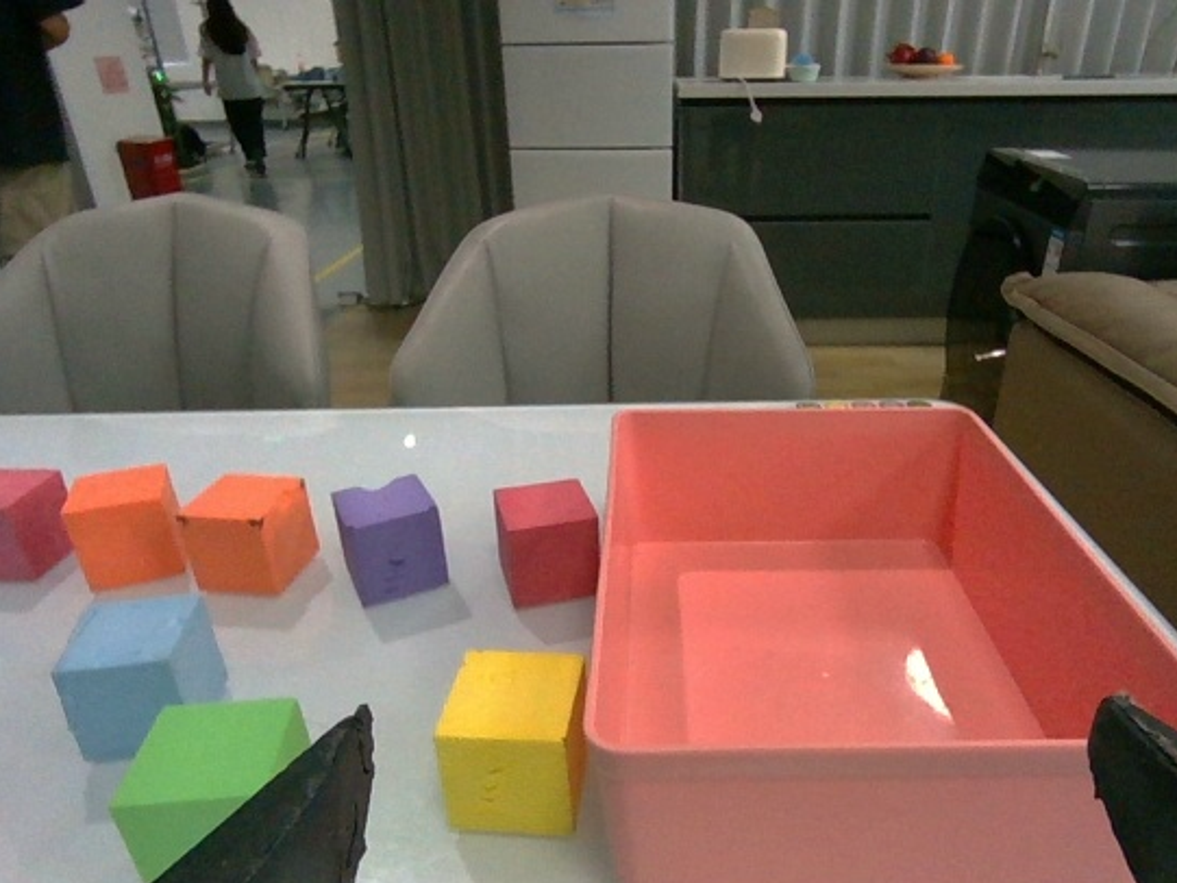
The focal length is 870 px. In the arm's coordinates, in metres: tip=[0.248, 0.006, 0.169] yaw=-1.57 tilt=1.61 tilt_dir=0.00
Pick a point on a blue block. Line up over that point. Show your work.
Blue block: at (138, 673)
Where the gripper would land: below the picture
Error right in the picture: about -0.257 m
Error up in the picture: about 0.269 m
Picture right, in the arm's axes = (cos(yaw), sin(yaw)) = (cos(-1.57), sin(-1.57)) = (0.001, -1.000)
Picture up, in the arm's axes = (-sin(yaw), cos(yaw)) = (1.000, 0.001)
Move = error right * picture right + error up * picture up = -0.257 * (0.001, -1.000) + 0.269 * (1.000, 0.001) = (0.269, 0.257) m
New position = tip + move = (0.248, 0.006) + (0.269, 0.257) = (0.517, 0.263) m
Length of the move = sqrt(0.269^2 + 0.257^2) = 0.372 m
Lined up already (within 0.02 m)? 0.372 >= 0.02, so no
